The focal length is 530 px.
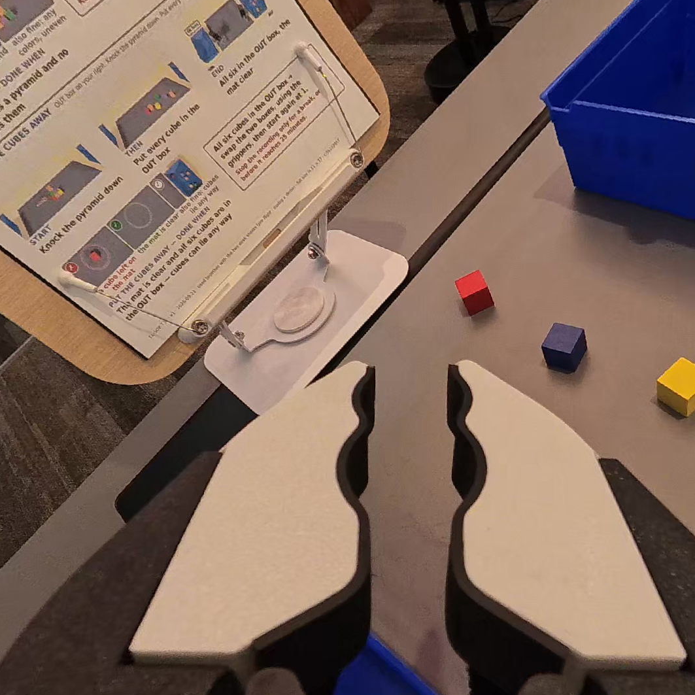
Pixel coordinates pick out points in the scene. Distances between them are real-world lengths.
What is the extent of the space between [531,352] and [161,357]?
29.6 centimetres

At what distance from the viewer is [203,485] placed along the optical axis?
0.292 ft

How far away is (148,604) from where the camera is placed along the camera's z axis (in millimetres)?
69

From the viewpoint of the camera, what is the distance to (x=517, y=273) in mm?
490

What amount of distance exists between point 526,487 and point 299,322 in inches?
19.85

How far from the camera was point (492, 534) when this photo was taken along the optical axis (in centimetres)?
7.5

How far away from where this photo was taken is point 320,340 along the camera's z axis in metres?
0.558

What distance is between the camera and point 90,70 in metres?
0.396

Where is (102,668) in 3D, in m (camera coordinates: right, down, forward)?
(-0.028, 0.037, 0.062)

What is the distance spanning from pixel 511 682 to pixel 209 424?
0.531 meters

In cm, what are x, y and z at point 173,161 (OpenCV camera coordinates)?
(-12.2, -13.3, 42.0)

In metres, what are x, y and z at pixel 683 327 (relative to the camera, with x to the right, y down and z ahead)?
(0.259, -0.016, 0.377)

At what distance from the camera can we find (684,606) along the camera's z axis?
2.39 inches

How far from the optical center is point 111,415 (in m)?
1.995

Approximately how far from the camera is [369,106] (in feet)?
1.562
